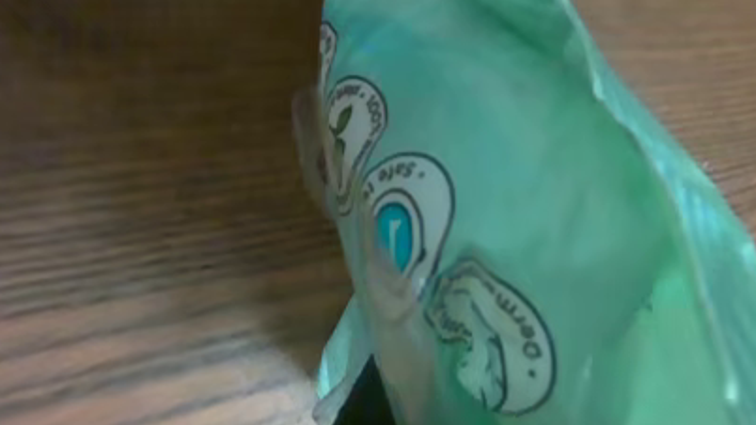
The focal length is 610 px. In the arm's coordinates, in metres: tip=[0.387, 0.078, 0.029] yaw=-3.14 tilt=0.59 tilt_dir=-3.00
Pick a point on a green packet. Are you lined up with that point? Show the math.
Green packet: pixel (567, 316)
Going straight down, the gripper lands at: (367, 253)
Gap right in the picture ≈ -0.007 m (measured parallel to the ground, though from here the point appears right of the landing spot)
Gap up in the picture ≈ 0.028 m (measured parallel to the ground, though from here the point appears below the landing spot)
Picture right, in the arm's axes = (cos(yaw), sin(yaw)) = (cos(-3.14), sin(-3.14)) = (-1.000, -0.002)
Picture up, in the arm's axes = (-sin(yaw), cos(yaw)) = (0.002, -1.000)
Move = gap right * picture right + gap up * picture up = -0.007 * (-1.000, -0.002) + 0.028 * (0.002, -1.000) = (0.007, -0.028) m
New position = tip + move = (0.387, 0.078) + (0.007, -0.028) = (0.394, 0.050) m
Distance to move = sqrt(0.007^2 + (-0.028)^2) = 0.029 m
Lined up (within 0.02 m)? 0.029 >= 0.02, so no
